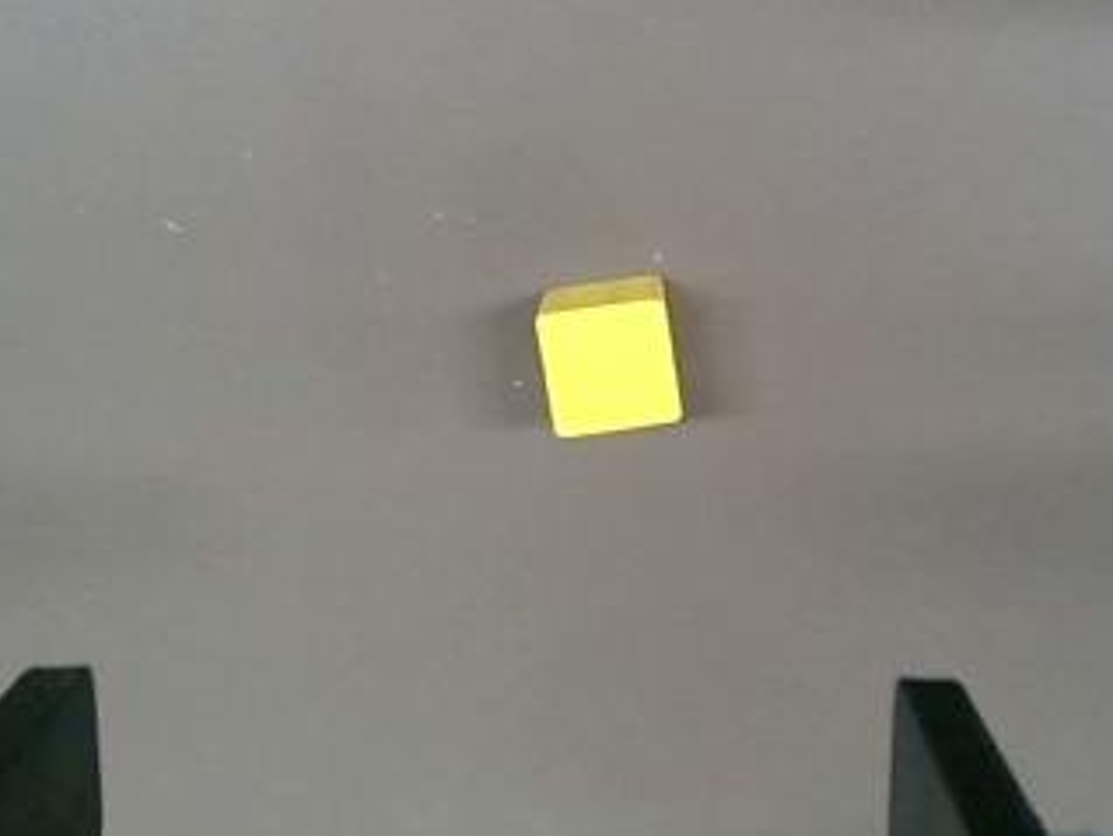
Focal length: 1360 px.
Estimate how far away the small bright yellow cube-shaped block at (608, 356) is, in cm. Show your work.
Real size: about 5.0 cm
Opposite edges: (542, 367), (673, 346)
Size in pixels = sqrt((673 - 542)^2 + (367 - 346)^2) = 133 px
Distance from the camera = focal length * real size / size in pixels = 1360 * 5.0 / 133 = 51.1 cm
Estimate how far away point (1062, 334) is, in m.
0.556
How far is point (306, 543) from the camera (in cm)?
58.0
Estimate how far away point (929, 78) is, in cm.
54.1
